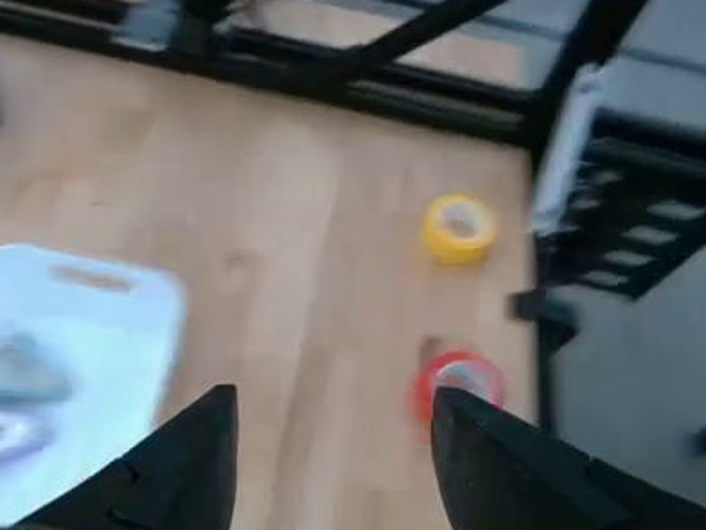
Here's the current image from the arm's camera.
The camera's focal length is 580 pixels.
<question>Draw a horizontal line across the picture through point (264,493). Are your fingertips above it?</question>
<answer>yes</answer>
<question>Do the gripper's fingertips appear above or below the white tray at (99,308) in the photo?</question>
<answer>below</answer>
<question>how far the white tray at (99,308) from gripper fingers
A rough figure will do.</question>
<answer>0.35 metres</answer>
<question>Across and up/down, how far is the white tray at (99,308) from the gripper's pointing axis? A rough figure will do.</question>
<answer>0.14 metres left and 0.09 metres down</answer>
